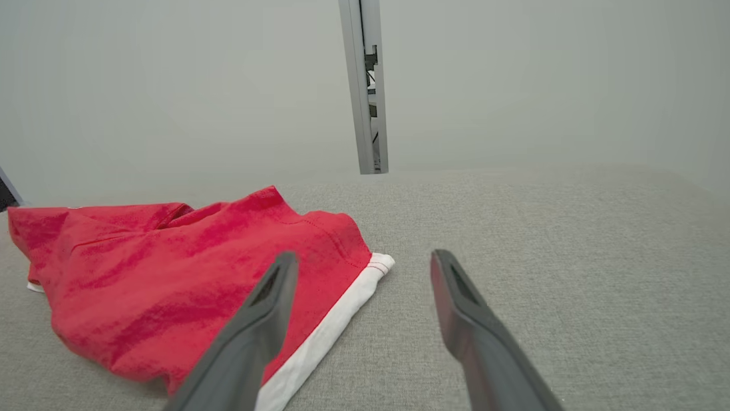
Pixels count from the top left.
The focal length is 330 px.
depth to the spot at pixel (x=70, y=194) (cm) = 85.5
depth reading for the spot at pixel (x=229, y=384) (cm) = 6.0
3D dist the spot at pixel (x=442, y=64) to the spot at pixel (x=680, y=336) (cm) = 57.8
dist the spot at pixel (x=589, y=127) to the spot at pixel (x=179, y=5) (cm) = 83.1
the spot at pixel (x=179, y=5) camera range (cm) = 63.5
